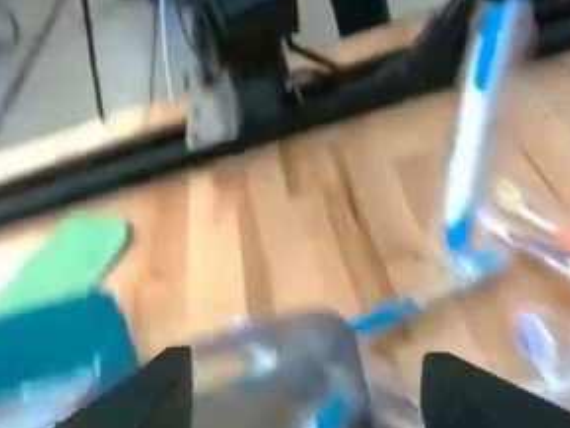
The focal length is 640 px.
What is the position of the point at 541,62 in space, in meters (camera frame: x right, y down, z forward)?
(0.225, -0.133, 0.588)

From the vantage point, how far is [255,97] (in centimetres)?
59.2

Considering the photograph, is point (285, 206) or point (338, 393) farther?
point (285, 206)

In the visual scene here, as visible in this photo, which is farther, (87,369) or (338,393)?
(87,369)

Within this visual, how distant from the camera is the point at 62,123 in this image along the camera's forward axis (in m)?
3.047

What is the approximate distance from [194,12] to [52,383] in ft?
1.054

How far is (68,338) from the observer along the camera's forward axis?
1.321ft

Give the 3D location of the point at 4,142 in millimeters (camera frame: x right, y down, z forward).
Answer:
(-1367, -345, 3069)

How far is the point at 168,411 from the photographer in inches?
3.26

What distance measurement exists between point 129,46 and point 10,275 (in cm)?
327.6

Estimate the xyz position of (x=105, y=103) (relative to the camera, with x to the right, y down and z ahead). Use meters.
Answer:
(-0.870, -0.530, 3.088)

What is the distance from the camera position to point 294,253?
474mm

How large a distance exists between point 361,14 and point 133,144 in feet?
1.254

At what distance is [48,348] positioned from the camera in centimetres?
40.6

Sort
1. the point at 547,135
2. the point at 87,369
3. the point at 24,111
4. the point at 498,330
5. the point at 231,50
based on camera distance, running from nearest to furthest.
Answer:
the point at 498,330
the point at 87,369
the point at 547,135
the point at 231,50
the point at 24,111

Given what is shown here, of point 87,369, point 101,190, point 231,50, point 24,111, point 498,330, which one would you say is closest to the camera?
point 498,330

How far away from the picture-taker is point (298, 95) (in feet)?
2.018

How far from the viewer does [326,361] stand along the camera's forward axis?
31.4 centimetres

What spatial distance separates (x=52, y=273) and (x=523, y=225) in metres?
0.377

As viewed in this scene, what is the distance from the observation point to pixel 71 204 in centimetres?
62.2

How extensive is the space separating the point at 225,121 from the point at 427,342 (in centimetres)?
33.1

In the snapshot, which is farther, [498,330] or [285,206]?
[285,206]
